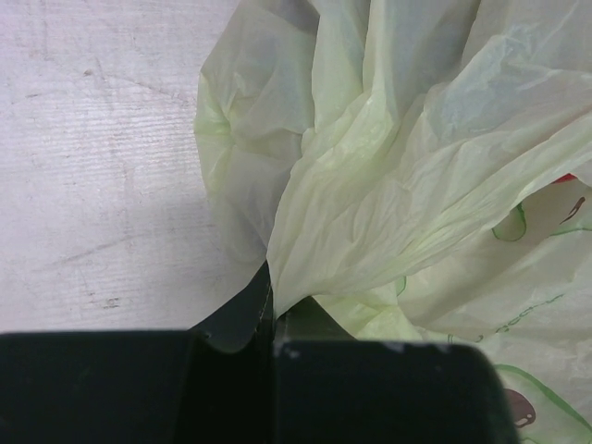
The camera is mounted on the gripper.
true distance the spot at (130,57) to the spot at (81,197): 8 centimeters
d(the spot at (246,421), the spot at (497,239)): 25 centimeters
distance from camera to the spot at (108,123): 20 centimeters
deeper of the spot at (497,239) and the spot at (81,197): the spot at (497,239)
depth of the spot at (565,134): 11 centimeters
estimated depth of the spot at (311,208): 12 centimeters
